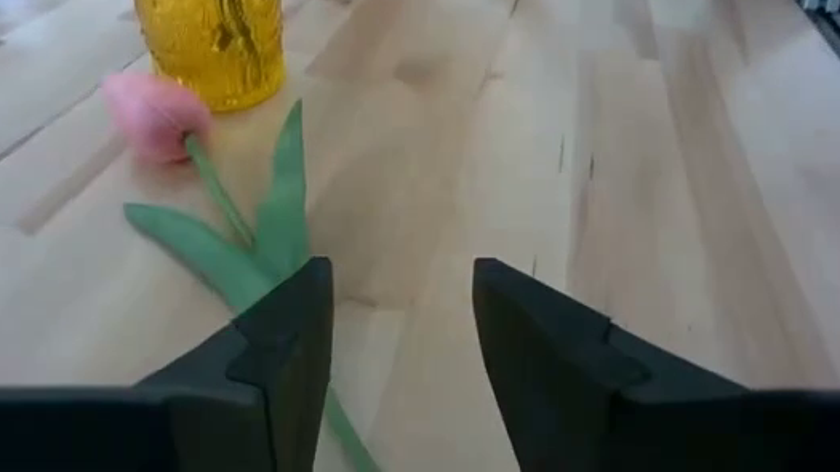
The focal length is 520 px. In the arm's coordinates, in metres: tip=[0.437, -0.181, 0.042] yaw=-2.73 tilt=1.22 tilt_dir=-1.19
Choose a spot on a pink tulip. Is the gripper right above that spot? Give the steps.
Pink tulip: at (157, 112)
Where the gripper would land: (382, 394)
Offset right in the image: about -0.085 m
Offset up in the image: about 0.097 m
Image right, in the arm's axes = (cos(yaw), sin(yaw)) = (cos(-2.73), sin(-2.73)) = (-0.916, -0.400)
Image up, in the arm's axes = (-sin(yaw), cos(yaw)) = (0.400, -0.916)
Move = offset right * image right + offset up * image up = -0.085 * (-0.916, -0.400) + 0.097 * (0.400, -0.916) = (0.117, -0.055) m
Goal = tip + move = (0.437, -0.181) + (0.117, -0.055) = (0.554, -0.236) m
Length of the move = sqrt(0.117^2 + (-0.055)^2) = 0.129 m
Lined up (within 0.02 m)? 0.129 >= 0.02, so no
